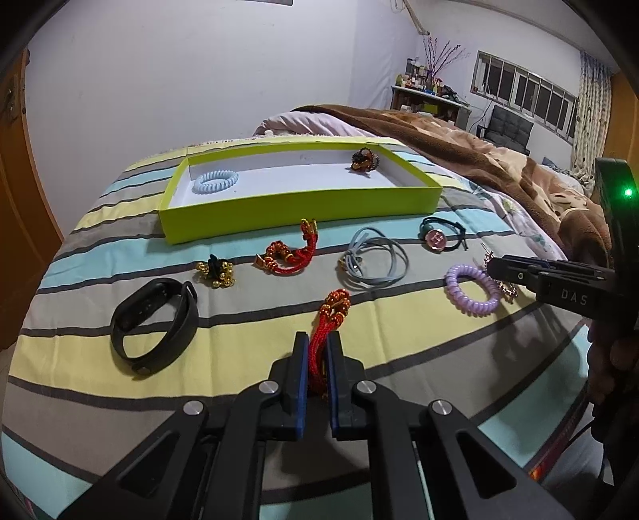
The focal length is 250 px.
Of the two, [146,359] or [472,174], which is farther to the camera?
[472,174]

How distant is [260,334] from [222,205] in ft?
0.341

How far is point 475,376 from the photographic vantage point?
0.118m

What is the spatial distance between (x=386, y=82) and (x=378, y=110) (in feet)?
4.829

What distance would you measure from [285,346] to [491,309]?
0.513ft

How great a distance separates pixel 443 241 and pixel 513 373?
0.132 meters

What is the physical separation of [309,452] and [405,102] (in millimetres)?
2752

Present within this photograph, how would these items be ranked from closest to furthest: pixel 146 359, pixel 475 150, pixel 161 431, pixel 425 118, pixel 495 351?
pixel 161 431
pixel 146 359
pixel 495 351
pixel 475 150
pixel 425 118

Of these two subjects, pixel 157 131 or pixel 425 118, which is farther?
pixel 425 118

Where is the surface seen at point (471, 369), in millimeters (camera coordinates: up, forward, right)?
(-59, 122, 97)

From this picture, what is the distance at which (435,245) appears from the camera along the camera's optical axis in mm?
204

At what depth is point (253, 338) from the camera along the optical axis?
0.443ft

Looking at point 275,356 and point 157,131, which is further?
point 157,131

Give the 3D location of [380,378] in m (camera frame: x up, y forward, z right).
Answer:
(-0.056, 0.120, 0.035)

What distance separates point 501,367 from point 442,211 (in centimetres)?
19.7

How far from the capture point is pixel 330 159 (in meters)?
0.324

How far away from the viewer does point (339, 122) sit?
594mm

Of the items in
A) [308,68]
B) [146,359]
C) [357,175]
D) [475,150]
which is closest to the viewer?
[146,359]

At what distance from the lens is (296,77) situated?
1190 millimetres

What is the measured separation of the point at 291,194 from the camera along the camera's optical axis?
7.38 inches

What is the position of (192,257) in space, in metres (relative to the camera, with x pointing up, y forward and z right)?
(0.014, 0.178, -0.097)

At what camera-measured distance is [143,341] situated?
0.402 feet

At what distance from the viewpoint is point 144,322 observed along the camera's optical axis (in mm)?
132
